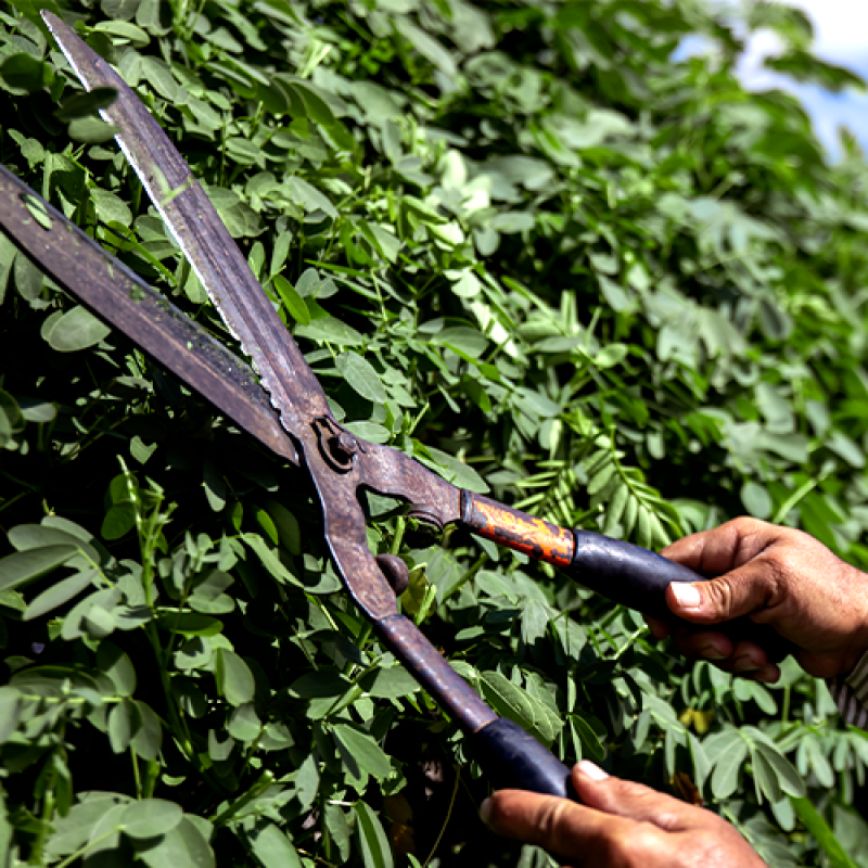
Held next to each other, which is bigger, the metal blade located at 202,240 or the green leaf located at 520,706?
metal blade
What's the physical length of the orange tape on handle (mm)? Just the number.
61
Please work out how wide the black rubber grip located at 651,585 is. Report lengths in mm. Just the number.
30
